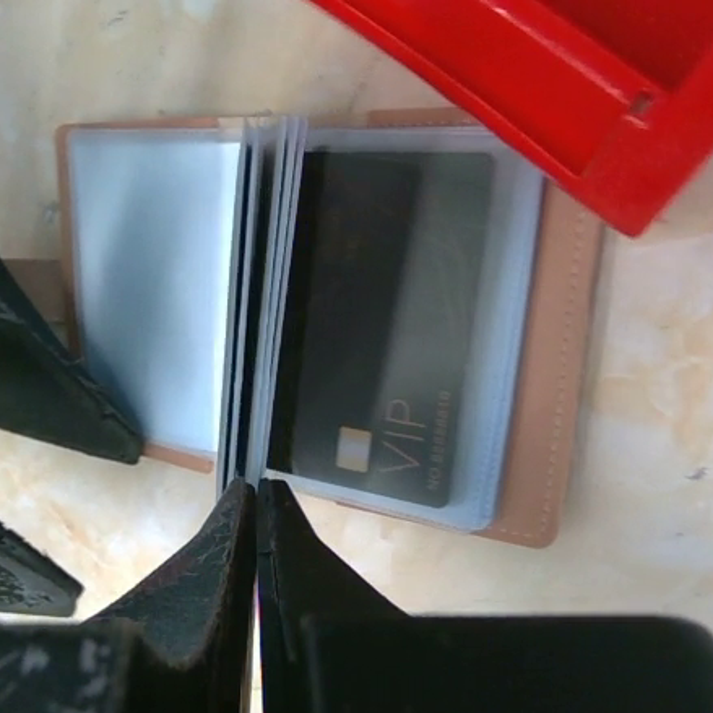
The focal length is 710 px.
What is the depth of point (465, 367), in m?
0.17
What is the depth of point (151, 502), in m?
0.24
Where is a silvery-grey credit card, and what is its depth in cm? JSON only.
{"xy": [392, 223], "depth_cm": 17.8}
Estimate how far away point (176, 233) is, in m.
0.21
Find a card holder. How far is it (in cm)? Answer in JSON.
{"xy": [210, 325], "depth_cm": 20.7}
